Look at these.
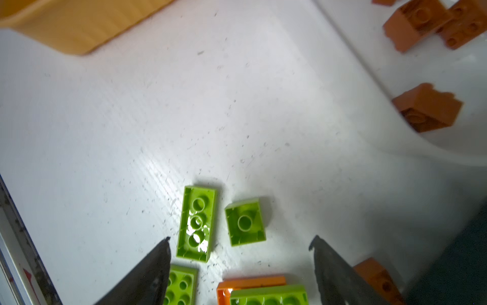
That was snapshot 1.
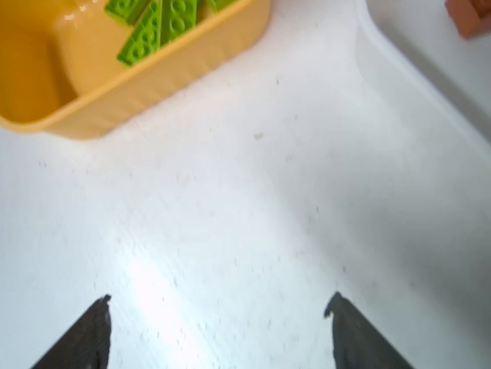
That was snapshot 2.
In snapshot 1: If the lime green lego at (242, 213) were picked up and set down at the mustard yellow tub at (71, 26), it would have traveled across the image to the left.
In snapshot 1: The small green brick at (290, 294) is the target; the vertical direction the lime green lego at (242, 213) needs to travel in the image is down.
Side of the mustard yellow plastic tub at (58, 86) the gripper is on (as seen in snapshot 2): right
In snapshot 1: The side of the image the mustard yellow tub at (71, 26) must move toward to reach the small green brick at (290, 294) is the right.
